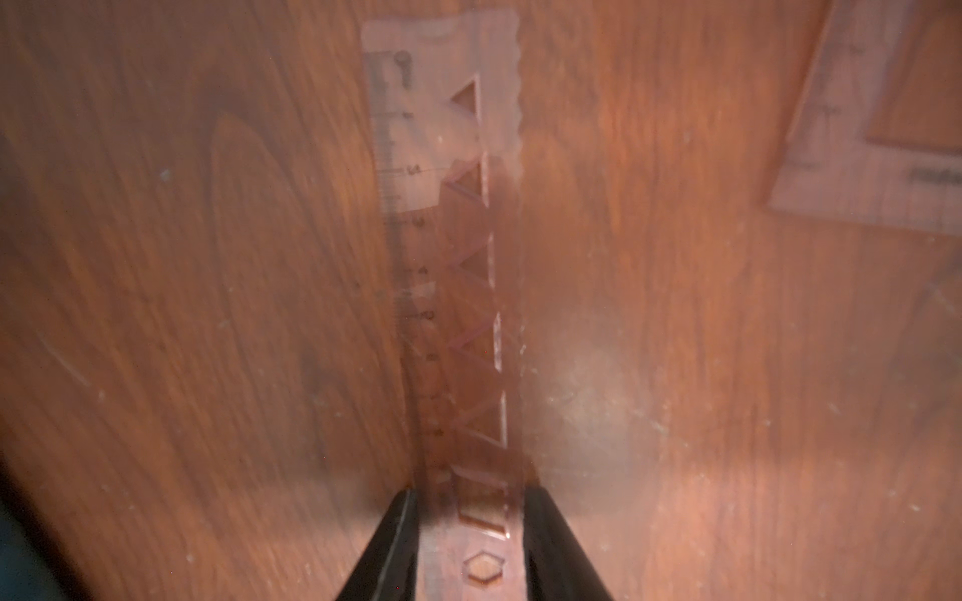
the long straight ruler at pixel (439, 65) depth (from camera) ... 0.069 meters.
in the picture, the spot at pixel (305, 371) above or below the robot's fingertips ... Above.
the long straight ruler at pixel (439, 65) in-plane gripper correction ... Left by 0.008 meters, then up by 0.098 meters.
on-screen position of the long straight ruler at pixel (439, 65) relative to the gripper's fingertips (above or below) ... Above.
